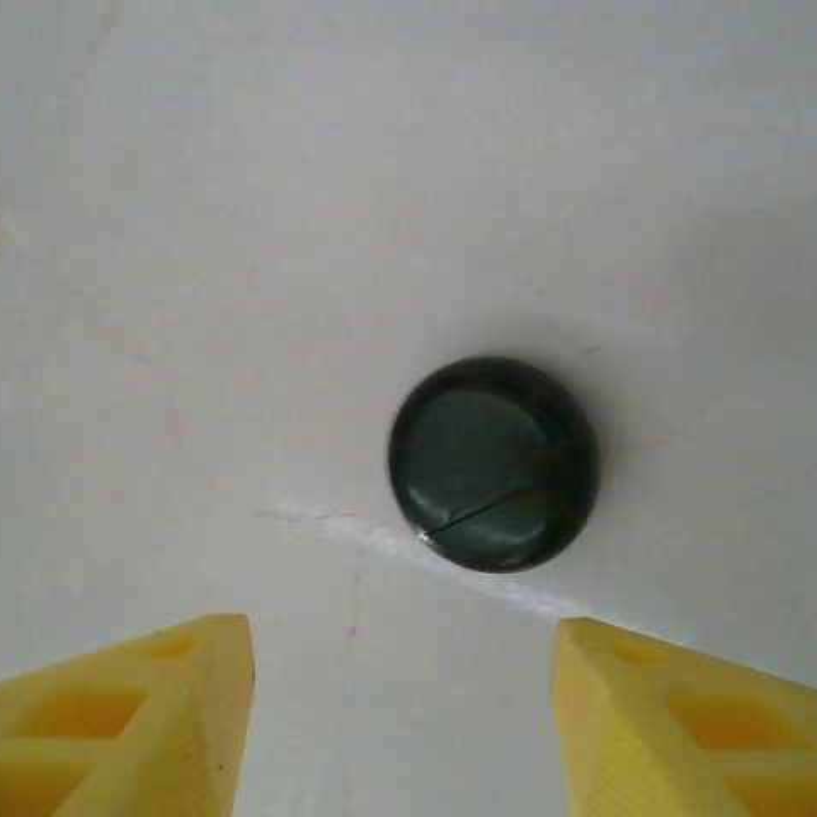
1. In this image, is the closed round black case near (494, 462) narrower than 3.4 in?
yes
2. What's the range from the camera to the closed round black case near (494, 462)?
approximately 5.7 in
